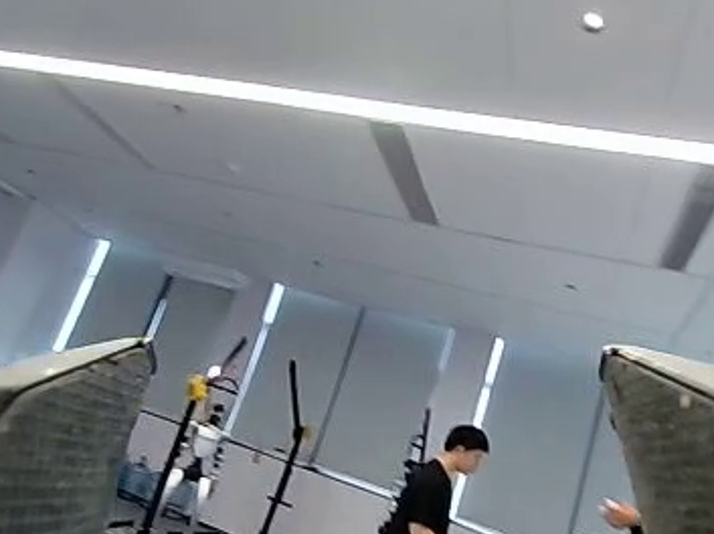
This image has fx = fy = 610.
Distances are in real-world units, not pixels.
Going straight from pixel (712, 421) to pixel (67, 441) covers 0.075 metres.
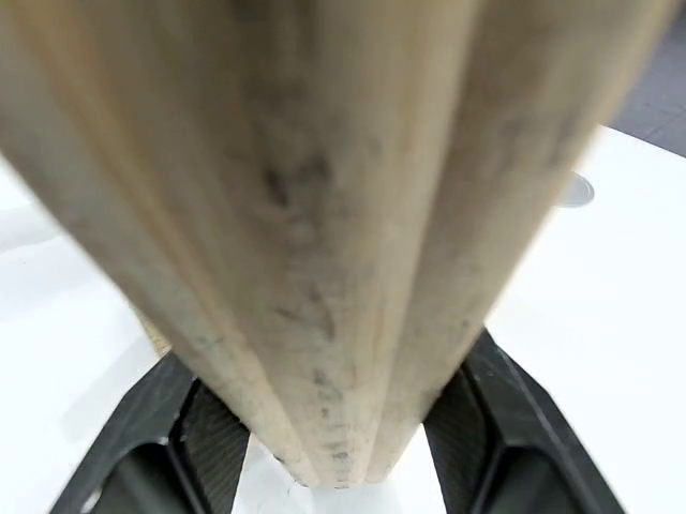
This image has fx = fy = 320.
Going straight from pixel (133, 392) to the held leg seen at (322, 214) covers 0.055 metres.
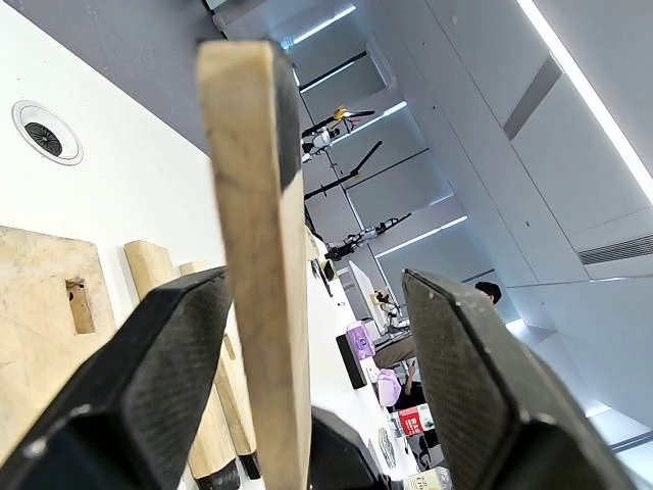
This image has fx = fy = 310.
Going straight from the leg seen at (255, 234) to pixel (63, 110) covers 0.366 metres.
